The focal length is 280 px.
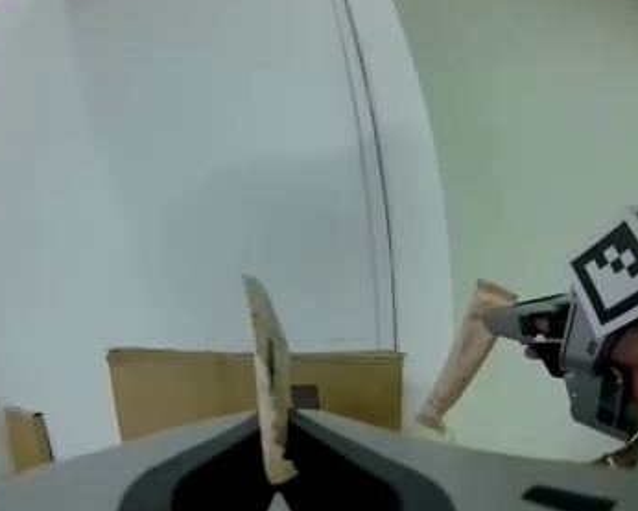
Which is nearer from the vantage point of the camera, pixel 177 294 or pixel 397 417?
pixel 397 417

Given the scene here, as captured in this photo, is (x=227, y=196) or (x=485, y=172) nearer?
(x=227, y=196)

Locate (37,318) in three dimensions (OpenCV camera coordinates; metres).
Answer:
(-0.774, 0.164, 0.524)

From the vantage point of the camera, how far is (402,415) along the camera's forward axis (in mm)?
428

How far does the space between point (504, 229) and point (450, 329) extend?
0.371 m

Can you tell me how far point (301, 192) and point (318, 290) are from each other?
18.0 centimetres

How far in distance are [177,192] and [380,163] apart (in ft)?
1.316

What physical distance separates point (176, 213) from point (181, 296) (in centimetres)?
17.2

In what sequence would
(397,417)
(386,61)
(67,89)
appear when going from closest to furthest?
(397,417) < (386,61) < (67,89)

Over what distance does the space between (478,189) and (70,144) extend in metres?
1.074

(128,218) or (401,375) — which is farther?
(128,218)

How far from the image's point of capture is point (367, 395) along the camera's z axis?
42.7 cm

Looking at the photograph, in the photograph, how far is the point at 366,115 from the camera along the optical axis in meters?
0.509

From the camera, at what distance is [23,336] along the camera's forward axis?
0.525 meters

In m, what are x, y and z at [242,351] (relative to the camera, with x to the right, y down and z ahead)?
(-0.138, 0.177, 0.478)

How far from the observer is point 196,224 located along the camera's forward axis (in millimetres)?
512

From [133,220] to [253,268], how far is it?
0.988 feet

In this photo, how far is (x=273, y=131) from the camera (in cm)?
51.9

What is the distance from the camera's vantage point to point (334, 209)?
0.498 metres

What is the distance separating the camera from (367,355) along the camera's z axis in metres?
0.440

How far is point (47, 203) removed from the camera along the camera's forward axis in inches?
21.52

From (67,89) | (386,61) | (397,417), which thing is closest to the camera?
(397,417)

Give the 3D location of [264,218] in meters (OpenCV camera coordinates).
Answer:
(-0.099, -0.069, 0.505)
